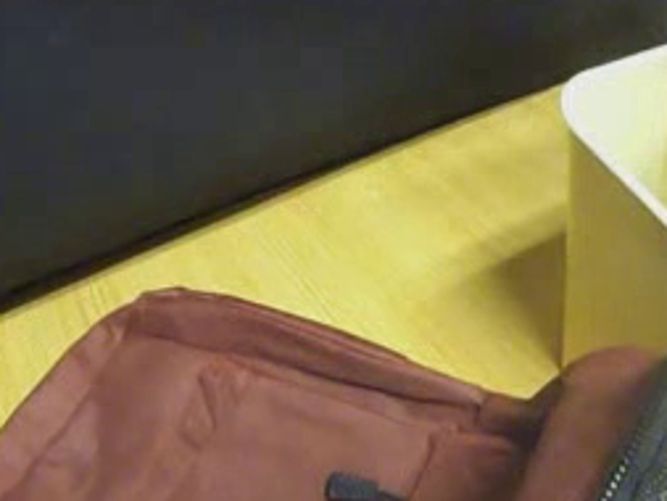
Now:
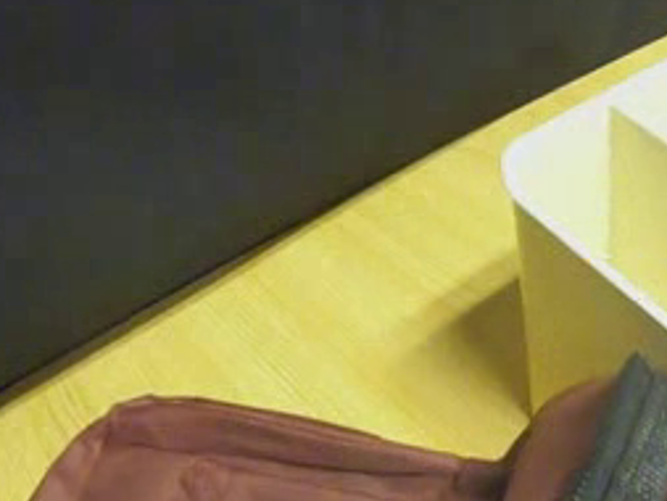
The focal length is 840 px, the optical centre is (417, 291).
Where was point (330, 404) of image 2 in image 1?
[359, 322]
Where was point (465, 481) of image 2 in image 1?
[486, 416]
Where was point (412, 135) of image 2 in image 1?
[480, 83]
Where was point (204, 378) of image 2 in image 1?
[237, 288]
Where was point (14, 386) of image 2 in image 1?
[48, 282]
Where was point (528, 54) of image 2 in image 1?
[605, 16]
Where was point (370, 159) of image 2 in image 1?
[435, 101]
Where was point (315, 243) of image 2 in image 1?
[369, 179]
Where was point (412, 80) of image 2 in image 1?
[487, 26]
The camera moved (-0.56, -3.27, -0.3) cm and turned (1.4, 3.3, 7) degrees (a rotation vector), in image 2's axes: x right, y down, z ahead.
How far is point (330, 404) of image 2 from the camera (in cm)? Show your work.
In image 1: (359, 322)
Lens distortion: too large to triangulate
Depth by eye ≈ 51.8 cm
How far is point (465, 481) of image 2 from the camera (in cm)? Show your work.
In image 1: (486, 416)
Lens distortion: too large to triangulate
Depth by eye ≈ 38.3 cm
